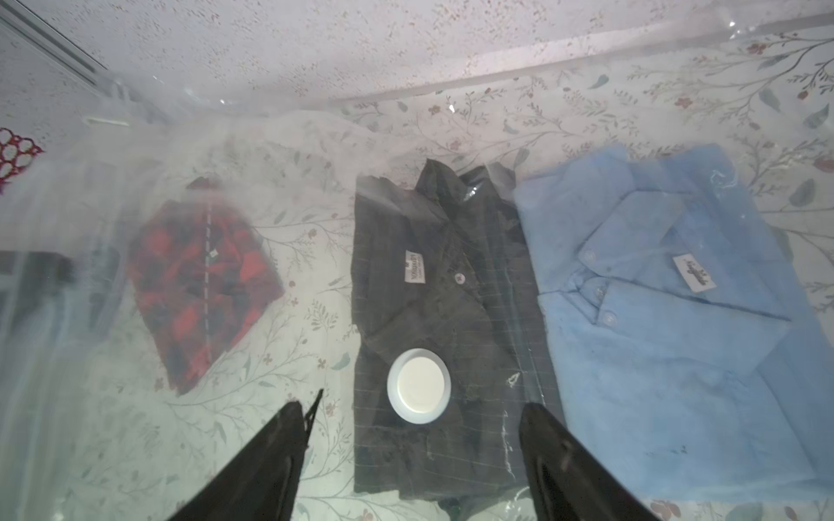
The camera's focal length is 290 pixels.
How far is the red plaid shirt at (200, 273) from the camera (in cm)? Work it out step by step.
True span ~ 22.4 cm
Opposite edges: (147, 326), (248, 226)
Span in pixels = sqrt((248 - 147)**2 + (326 - 226)**2) = 142 px
Distance from the camera = focal length * true span / span in pixels = 290 * 22.4 / 142 = 45.7 cm
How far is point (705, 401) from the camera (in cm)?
23.6
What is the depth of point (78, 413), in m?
0.462
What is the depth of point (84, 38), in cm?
50.9
